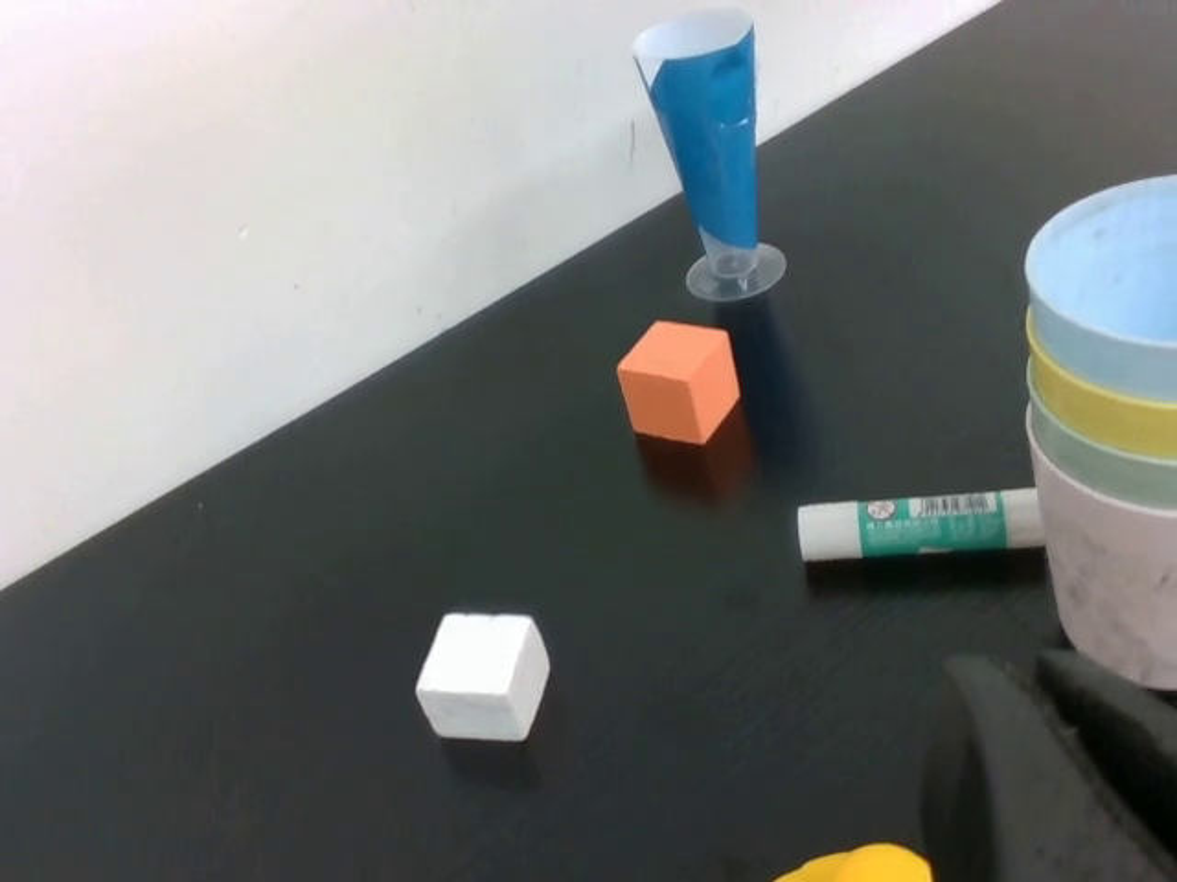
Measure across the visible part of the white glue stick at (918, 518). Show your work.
True span ≈ 2.0 cm
Endpoints: (917, 497), (922, 554)
Apparent span = √((922 − 917)² + (554 − 497)²) = 57 px
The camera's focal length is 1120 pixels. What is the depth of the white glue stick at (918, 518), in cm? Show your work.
Depth = focal length × true span ÷ apparent span = 1120 × 2.0 ÷ 57 = 39.3 cm
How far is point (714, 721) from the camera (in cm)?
37.8
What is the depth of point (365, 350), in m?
0.618
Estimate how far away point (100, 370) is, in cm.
53.4
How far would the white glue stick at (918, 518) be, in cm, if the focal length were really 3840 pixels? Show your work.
Depth = focal length × true span ÷ apparent span = 3840 × 2.0 ÷ 57 = 134.7 cm
